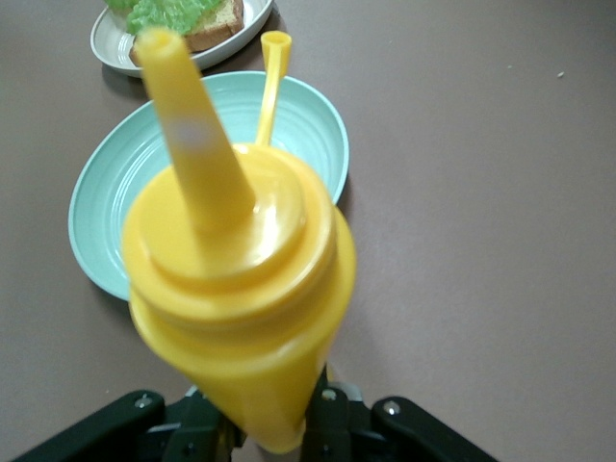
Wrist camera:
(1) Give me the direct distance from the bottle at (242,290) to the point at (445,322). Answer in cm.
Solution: 17.2 centimetres
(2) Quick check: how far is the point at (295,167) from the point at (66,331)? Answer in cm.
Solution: 24.6 centimetres
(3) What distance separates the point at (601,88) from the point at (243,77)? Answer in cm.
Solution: 26.2 centimetres
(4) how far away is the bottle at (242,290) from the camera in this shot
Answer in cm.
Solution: 5.6 centimetres
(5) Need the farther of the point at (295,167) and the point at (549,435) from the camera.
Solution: the point at (549,435)
